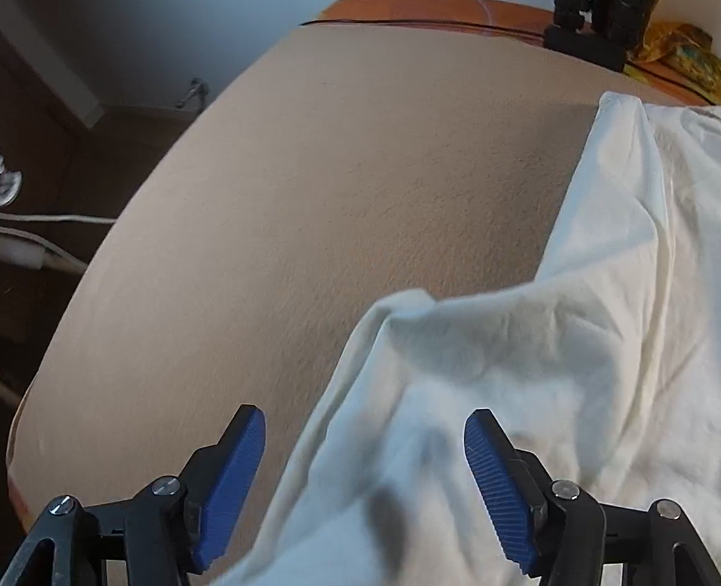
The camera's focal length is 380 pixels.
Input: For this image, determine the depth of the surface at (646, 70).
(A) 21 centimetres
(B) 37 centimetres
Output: A
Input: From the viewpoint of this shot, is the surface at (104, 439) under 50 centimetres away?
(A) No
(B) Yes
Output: B
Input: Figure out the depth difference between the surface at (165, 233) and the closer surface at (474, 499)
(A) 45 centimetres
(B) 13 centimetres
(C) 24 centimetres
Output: B
